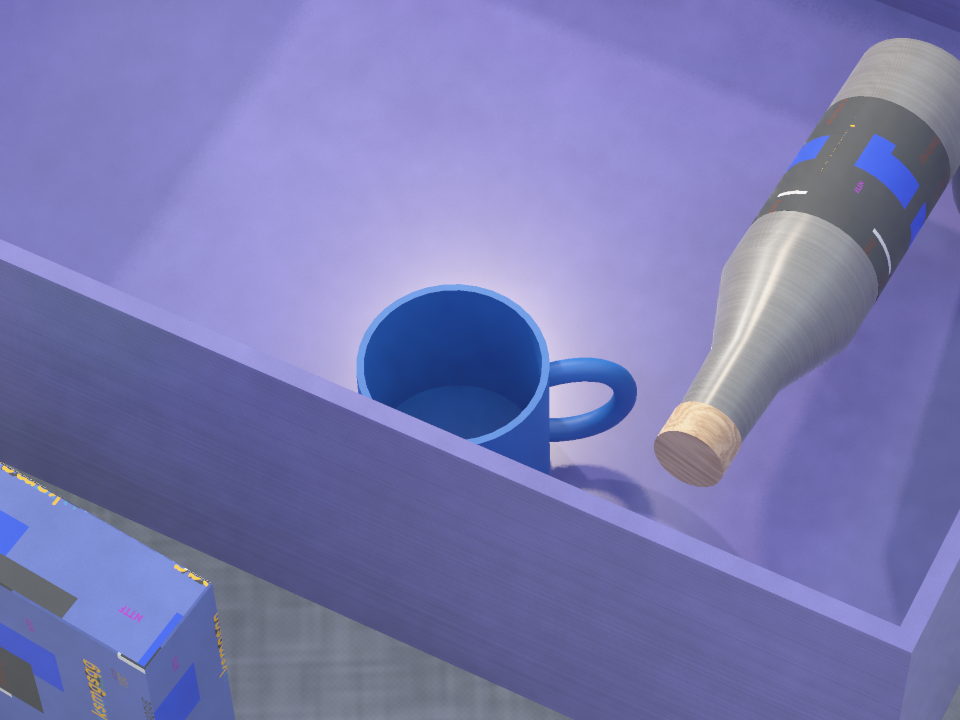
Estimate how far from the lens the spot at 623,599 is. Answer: Along the camera's viewing axis, the spot at 623,599 is 4.4 ft out.
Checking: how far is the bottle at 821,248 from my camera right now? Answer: The bottle at 821,248 is at a depth of 4.6 ft.
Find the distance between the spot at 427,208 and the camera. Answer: Along the camera's viewing axis, the spot at 427,208 is 5.1 ft out.
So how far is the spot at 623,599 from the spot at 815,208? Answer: Between the spot at 623,599 and the spot at 815,208, the distance is 0.6 ft.
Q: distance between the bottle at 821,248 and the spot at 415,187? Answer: The spot at 415,187 lies at a distance from the bottle at 821,248 of about 0.8 ft.
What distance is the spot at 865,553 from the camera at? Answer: The camera sees the spot at 865,553 at a depth of 4.8 ft.
